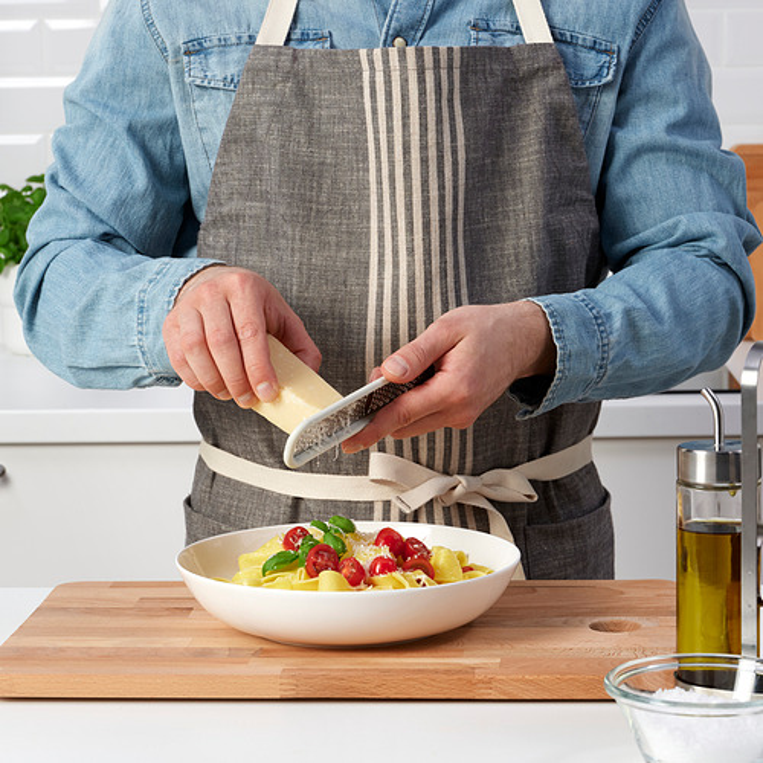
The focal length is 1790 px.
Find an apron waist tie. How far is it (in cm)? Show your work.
Position in the image: (409, 481)
Edges: (205, 463), (583, 466)
Size in pixels = sqrt((583 - 205)^2 + (466 - 463)^2) = 378 px
Actual size: about 33.1 cm
Depth = focal length * actual size / size in pixels = 1790 * 33.1 / 378 = 156.7 cm
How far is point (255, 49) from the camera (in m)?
1.587
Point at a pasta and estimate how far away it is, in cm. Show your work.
Position in the image: (350, 562)
Edges: (240, 559), (490, 571)
Size in pixels = sqrt((490 - 240)^2 + (571 - 559)^2) = 250 px
Actual size: about 18.4 cm
Depth = focal length * actual size / size in pixels = 1790 * 18.4 / 250 = 131.7 cm
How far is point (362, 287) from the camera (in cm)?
156.4
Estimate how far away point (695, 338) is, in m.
1.539
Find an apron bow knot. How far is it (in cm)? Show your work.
Position in the image: (447, 484)
Edges: (368, 475), (536, 493)
Size in pixels = sqrt((536 - 368)^2 + (493 - 475)^2) = 169 px
Actual size: about 14.6 cm
Depth = focal length * actual size / size in pixels = 1790 * 14.6 / 169 = 154.6 cm
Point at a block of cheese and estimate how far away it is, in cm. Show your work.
Position in the image: (295, 389)
Edges: (276, 339), (299, 421)
Size in pixels = sqrt((299 - 276)^2 + (421 - 339)^2) = 85 px
Actual size: about 6.4 cm
Depth = focal length * actual size / size in pixels = 1790 * 6.4 / 85 = 134.8 cm
